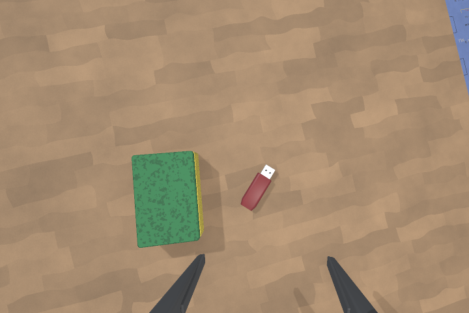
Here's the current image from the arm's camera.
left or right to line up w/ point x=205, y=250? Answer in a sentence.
To line up with point x=205, y=250, the gripper must shift left.
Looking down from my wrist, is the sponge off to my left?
yes
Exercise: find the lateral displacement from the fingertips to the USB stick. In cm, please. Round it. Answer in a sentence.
Measured sideways from the fingers, the position of the USB stick is 1cm left.
